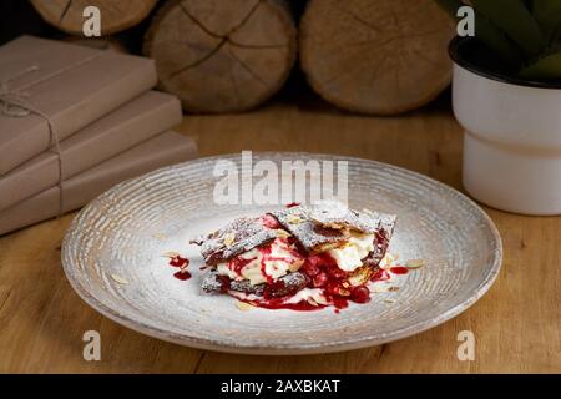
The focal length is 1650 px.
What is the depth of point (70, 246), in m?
1.063
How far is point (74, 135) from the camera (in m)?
1.213
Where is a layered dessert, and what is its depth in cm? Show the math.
Location: (297, 256)
Edges: (207, 266), (387, 246)
Apparent size = √((387 - 207)² + (266 - 246)²) = 181 px
Real size ≈ 11.3 cm
Distance = focal length × real size / apparent size = 1650 × 11.3 / 181 = 103.0 cm
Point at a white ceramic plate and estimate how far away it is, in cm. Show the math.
Location: (216, 322)
Edges: (62, 262), (500, 262)
Apparent size = 500 - 62 = 438 px
Real size ≈ 28.3 cm
Distance = focal length × real size / apparent size = 1650 × 28.3 / 438 = 106.6 cm
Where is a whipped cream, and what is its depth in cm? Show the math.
Location: (263, 263)
Edges: (218, 273), (301, 256)
Apparent size = √((301 - 218)² + (273 - 256)²) = 85 px
Real size ≈ 5.3 cm
Distance = focal length × real size / apparent size = 1650 × 5.3 / 85 = 102.9 cm
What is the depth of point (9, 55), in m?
1.295
